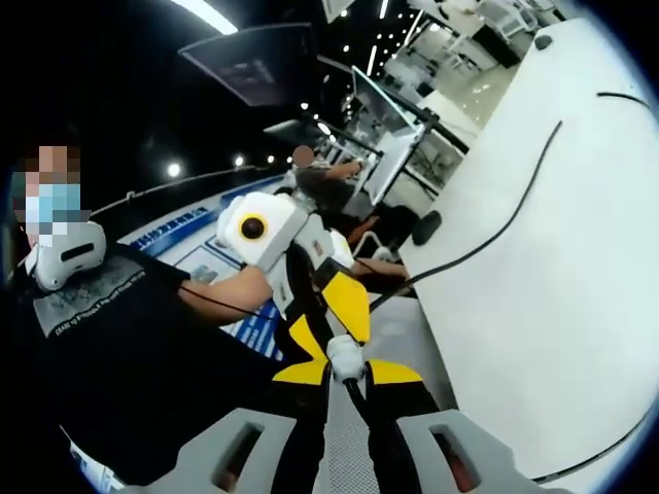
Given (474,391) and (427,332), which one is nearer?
(474,391)

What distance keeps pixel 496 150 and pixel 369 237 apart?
3.792ft

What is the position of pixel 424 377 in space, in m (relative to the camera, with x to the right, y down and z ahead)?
(0.128, 0.182, 0.274)

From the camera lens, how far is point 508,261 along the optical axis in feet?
0.794

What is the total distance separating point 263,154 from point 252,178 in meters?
0.519

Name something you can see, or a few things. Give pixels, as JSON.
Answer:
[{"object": "cable", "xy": [359, 395]}]

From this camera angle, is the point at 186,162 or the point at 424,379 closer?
the point at 424,379

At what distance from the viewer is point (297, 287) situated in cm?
18.1

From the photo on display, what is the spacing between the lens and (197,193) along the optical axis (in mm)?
2398

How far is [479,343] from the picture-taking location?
0.741 ft

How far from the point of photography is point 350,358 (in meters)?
0.112

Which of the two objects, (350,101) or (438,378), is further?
(350,101)

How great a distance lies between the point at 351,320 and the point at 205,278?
5.965 feet

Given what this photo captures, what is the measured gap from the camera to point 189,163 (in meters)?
2.122

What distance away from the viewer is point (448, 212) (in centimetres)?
46.2

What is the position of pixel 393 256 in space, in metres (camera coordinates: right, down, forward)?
(0.297, 0.004, 1.169)

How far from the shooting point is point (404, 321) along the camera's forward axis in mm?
372

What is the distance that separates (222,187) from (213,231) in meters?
1.292
